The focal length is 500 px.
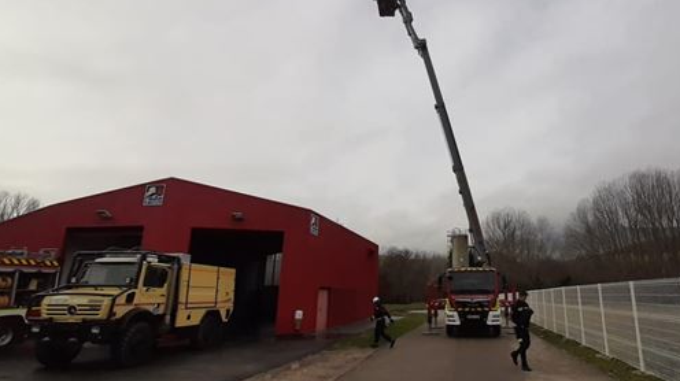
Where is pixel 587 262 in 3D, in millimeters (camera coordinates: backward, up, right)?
(-68934, -9689, 33289)

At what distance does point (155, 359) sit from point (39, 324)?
3.27 meters

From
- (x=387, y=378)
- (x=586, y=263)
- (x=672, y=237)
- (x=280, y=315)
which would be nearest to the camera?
(x=387, y=378)

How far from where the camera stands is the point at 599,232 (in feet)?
222

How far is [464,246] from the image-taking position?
2599cm

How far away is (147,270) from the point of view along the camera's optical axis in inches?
540

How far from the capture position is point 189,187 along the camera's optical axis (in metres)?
21.6

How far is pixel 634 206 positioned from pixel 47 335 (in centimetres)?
6528

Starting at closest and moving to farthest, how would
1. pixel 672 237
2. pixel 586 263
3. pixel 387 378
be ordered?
pixel 387 378
pixel 672 237
pixel 586 263

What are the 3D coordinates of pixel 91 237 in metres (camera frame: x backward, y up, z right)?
(-23.89, -2.29, -12.00)

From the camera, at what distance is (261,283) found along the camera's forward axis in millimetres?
36392

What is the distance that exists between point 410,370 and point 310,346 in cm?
676

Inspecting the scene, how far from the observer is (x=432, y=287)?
2329cm

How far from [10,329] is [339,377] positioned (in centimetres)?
1088

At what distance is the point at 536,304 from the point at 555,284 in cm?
4469

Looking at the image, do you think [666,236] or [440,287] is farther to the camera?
[666,236]

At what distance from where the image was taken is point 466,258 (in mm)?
25674

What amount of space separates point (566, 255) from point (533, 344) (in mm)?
68374

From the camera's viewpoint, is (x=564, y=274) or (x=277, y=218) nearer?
(x=277, y=218)

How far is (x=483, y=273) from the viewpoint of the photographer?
2135 centimetres

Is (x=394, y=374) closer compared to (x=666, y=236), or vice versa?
(x=394, y=374)

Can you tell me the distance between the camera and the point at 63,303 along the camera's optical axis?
11896mm

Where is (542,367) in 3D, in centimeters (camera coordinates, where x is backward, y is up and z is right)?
(-1236, -428, 486)
